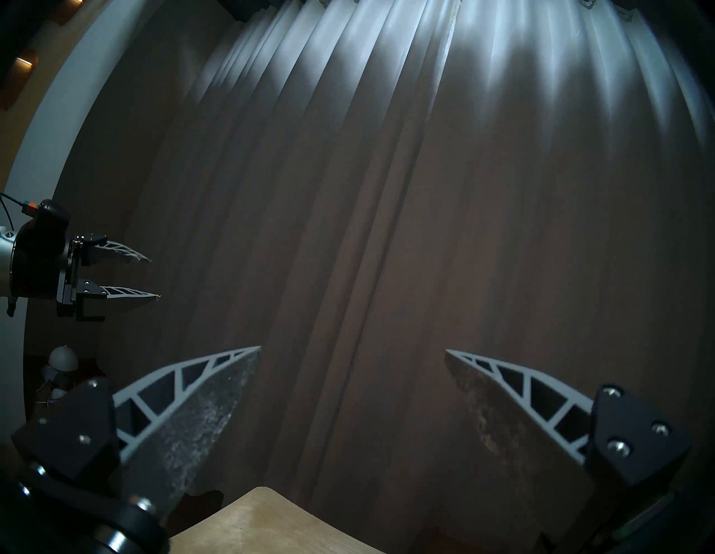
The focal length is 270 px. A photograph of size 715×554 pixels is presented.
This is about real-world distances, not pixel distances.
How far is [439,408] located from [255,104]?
1.633 metres

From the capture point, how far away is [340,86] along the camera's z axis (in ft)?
3.866

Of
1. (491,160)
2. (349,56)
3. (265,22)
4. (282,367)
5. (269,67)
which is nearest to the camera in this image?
(491,160)

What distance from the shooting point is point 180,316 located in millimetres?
1244

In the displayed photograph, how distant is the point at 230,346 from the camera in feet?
3.492

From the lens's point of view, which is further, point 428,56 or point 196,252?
point 196,252

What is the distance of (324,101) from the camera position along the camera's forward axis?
1181 mm

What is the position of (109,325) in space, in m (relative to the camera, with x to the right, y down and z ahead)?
(-1.611, 0.324, 1.560)

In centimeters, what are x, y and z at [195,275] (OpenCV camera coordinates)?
(-76.7, -0.3, 127.2)

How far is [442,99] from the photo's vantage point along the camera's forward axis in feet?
3.166

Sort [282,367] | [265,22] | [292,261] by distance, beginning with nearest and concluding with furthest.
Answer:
[282,367]
[292,261]
[265,22]

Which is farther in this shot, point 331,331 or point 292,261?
point 292,261

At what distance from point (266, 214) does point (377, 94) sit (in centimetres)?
69.0

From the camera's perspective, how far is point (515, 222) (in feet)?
2.629

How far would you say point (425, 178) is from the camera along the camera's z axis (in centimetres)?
92.5

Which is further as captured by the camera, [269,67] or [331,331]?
[269,67]

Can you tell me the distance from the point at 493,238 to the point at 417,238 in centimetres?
23.4

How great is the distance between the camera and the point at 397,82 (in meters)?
1.055

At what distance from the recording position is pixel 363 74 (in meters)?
1.121

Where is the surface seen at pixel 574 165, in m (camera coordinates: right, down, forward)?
(0.720, -0.362, 0.772)

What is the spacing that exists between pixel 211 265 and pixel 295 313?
51.6 centimetres

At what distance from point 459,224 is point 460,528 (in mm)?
963

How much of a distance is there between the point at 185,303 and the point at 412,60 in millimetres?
1492
